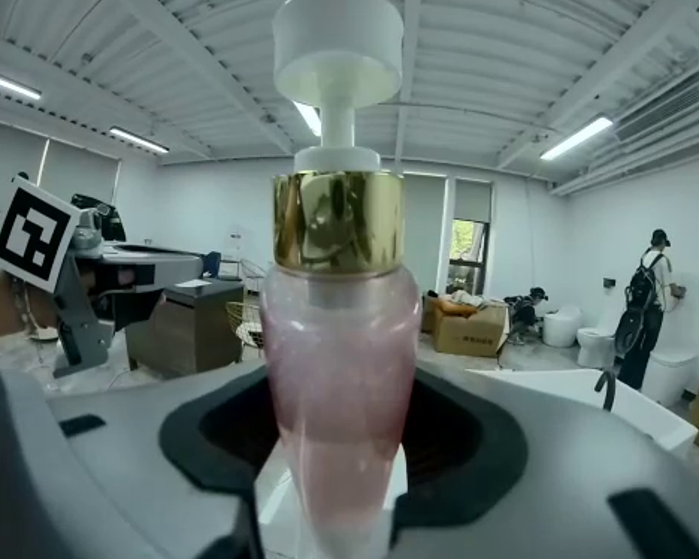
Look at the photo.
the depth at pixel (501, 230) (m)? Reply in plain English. Looking through the camera, pixel (501, 230) is about 3.22 metres away.
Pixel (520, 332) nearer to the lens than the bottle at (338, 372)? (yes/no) No
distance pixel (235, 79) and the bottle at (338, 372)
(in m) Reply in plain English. The actual distance between pixel (235, 79) and the bottle at (338, 372) is close to 2.95 metres.
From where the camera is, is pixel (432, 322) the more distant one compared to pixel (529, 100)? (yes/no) Yes
